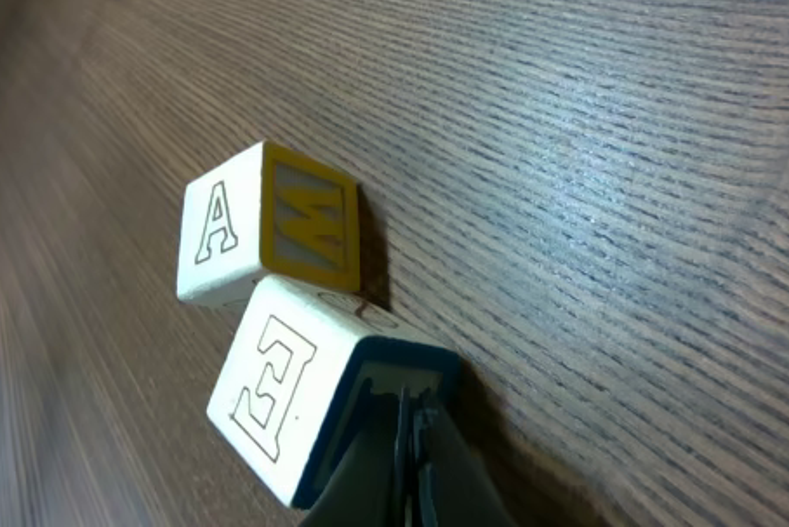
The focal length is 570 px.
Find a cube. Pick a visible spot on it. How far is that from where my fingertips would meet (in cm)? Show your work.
Where the fingertips would meet: at (408, 420), depth ≈ 9.5 cm
Cube: at (270, 207), depth ≈ 11.7 cm
Forward = object depth - fingertip depth = 11.7 - 9.5 = 2.2 cm
Right of the fingertips ≈ -2.9 cm
Down from the fingertips ≈ -3.6 cm
Total distance = √(forward² + right² + down²) = √(2.2² + (-2.9)² + (-3.6)²) = 5.1 cm
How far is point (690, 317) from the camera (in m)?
0.087
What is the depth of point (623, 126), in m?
0.103
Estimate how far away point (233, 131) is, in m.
0.192
